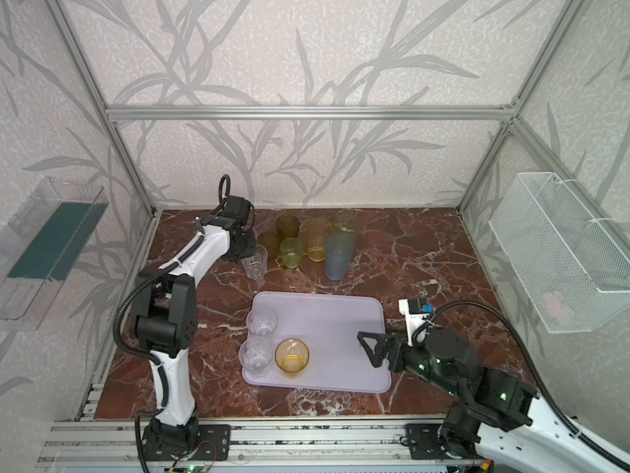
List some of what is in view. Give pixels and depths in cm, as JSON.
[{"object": "lilac plastic tray", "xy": [331, 325], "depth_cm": 96.7}, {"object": "yellow short glass", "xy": [292, 354], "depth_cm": 86.9}, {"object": "green short glass", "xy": [292, 248], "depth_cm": 107.2}, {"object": "tall green glass", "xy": [346, 218], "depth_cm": 127.0}, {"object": "horizontal aluminium frame bar", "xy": [486, 113], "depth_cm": 96.9}, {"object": "tall yellow glass", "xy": [315, 230], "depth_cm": 104.8}]
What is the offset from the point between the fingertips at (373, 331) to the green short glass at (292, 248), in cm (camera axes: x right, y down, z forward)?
-18.1, -17.4, 33.6
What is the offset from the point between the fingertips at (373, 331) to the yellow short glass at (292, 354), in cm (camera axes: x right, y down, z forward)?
-18.1, 10.0, 13.3
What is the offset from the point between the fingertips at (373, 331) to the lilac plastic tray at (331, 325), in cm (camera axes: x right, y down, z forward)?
-6.8, 4.9, 23.1
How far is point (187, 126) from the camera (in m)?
1.02
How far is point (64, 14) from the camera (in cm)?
77.6
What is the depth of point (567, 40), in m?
0.80
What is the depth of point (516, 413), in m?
0.50
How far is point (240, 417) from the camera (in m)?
0.80
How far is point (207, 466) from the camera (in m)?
0.72
